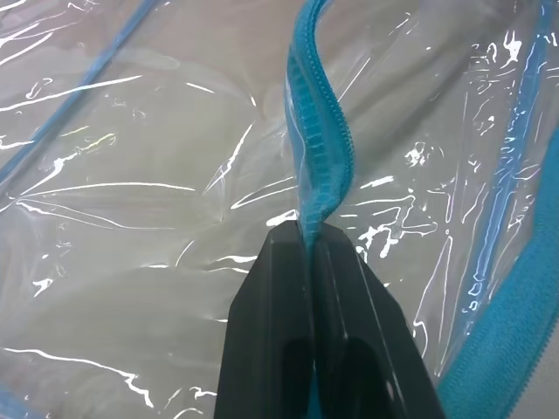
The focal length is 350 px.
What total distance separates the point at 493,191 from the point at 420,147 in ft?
0.093

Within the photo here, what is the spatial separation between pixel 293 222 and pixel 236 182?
44mm

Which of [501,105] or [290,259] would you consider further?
[501,105]

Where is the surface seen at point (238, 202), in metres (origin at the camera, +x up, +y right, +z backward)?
(0.003, -0.014, -0.117)

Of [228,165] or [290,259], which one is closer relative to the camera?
[290,259]

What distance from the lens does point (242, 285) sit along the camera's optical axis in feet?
0.228

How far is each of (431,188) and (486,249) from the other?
26 mm

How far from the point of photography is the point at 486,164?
113 mm

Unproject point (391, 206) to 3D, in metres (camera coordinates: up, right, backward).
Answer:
(0.002, 0.038, -0.117)

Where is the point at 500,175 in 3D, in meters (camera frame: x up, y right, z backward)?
(0.011, 0.072, -0.110)

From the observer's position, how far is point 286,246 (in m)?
0.075

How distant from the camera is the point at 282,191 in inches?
4.40

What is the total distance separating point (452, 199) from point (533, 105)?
1.87 inches

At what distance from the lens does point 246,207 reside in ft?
0.377

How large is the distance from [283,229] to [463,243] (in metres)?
0.060

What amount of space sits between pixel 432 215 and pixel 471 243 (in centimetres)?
1.4

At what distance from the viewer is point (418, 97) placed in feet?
0.401

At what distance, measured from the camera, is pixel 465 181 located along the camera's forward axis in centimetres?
11.1

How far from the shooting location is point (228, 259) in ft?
0.361

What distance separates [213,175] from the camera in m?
0.122
